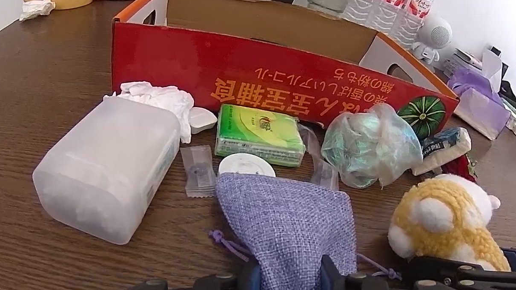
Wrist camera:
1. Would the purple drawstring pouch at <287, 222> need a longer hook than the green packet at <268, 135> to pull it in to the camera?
No.
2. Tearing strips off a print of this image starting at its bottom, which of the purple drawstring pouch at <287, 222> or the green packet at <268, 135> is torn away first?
The purple drawstring pouch.
